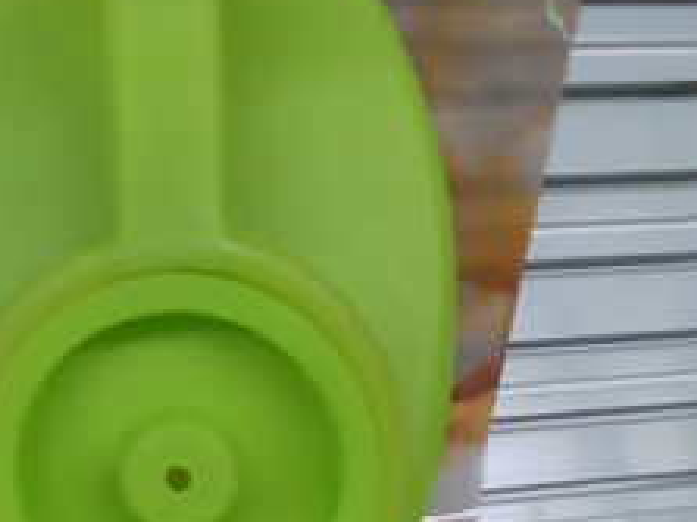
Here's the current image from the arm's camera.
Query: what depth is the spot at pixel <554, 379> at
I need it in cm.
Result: around 67.9 cm
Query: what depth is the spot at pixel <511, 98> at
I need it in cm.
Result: around 61.2 cm
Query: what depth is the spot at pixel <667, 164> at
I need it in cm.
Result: around 65.4 cm
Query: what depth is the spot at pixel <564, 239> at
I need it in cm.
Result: around 65.0 cm
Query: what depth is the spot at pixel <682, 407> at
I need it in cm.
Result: around 71.5 cm
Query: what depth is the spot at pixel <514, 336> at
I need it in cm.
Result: around 66.1 cm
